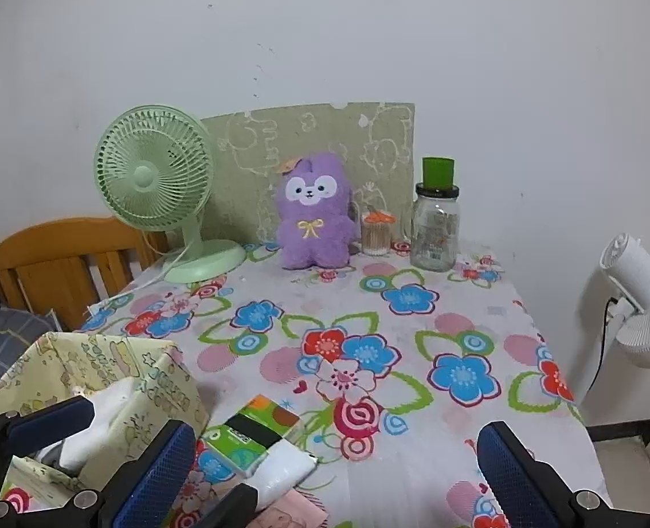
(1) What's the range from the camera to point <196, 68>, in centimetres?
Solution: 62.2
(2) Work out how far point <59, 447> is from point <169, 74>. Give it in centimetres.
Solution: 71.3
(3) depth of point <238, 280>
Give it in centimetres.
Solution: 60.1
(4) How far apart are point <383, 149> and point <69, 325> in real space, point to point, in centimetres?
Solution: 104.1
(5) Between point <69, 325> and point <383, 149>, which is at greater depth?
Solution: point <69, 325>
